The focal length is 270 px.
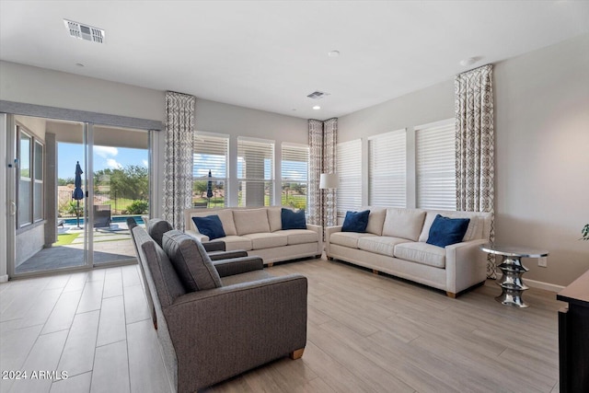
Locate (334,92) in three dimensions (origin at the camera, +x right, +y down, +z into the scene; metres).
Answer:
(0.70, -1.82, 4.73)

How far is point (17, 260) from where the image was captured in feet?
12.4

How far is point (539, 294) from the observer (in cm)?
317

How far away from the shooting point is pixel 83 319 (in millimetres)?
2518

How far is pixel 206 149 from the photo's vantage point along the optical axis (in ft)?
16.9

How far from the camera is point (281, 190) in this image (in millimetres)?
6020

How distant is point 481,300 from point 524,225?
1.25 meters

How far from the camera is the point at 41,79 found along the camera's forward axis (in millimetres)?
3787

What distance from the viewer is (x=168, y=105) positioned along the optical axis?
15.3 ft

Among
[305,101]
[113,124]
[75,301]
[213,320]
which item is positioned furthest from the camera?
[305,101]

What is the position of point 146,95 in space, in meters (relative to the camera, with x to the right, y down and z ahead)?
(-2.48, -1.70, 4.53)

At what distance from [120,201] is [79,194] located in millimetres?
543

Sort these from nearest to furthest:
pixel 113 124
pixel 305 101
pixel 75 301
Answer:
1. pixel 75 301
2. pixel 113 124
3. pixel 305 101

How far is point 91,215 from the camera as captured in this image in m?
4.27

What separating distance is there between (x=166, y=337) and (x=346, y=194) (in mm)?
5047

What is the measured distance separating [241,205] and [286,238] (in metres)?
1.47

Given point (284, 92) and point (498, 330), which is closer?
point (498, 330)

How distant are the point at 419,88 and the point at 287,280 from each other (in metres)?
4.20

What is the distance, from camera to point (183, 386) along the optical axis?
57.6 inches

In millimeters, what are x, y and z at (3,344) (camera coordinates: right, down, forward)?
(-2260, 1149, 2092)

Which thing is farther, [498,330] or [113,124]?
[113,124]

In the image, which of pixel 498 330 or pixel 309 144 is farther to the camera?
pixel 309 144

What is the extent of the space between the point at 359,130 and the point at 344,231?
2299mm
